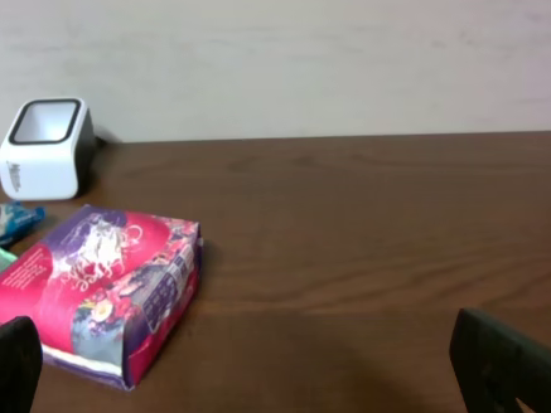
If the camera had to dodge the white scanner, which way should it dodge, left or right? Answer: right
To tow the white scanner toward the nearer side edge of the picture, do you pull it left? Answer: yes
